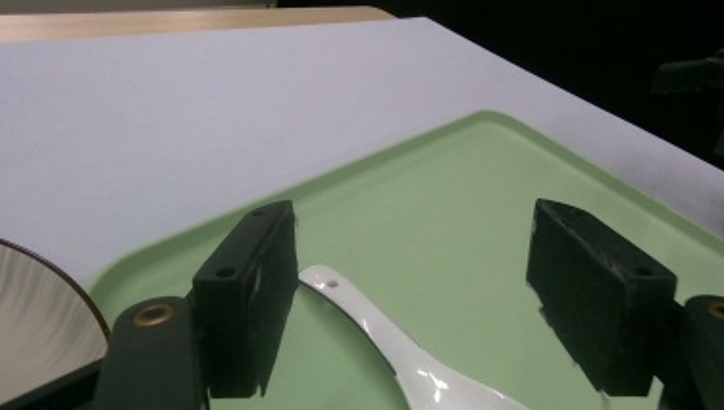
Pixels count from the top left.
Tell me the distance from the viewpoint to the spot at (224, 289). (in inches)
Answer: Around 2.8 in
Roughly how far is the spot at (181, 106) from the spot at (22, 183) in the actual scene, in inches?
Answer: Around 4.3 in
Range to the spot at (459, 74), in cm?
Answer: Around 49.0 cm
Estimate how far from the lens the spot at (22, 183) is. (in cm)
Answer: Around 20.9 cm
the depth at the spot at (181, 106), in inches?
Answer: Around 11.5 in
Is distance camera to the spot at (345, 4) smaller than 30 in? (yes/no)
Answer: No
